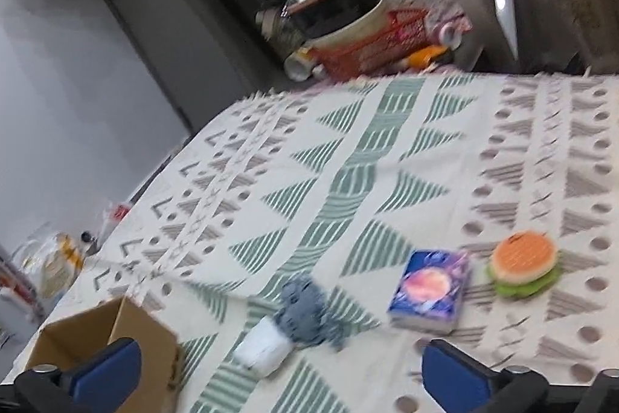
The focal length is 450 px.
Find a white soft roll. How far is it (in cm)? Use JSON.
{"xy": [264, 352], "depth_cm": 36.2}
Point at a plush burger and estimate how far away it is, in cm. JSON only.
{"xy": [524, 264], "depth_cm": 30.3}
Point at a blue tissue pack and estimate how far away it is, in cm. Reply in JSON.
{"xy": [430, 291], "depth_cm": 32.9}
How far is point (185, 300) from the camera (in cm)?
49.3
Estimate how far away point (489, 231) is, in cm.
37.1
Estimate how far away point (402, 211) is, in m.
0.430
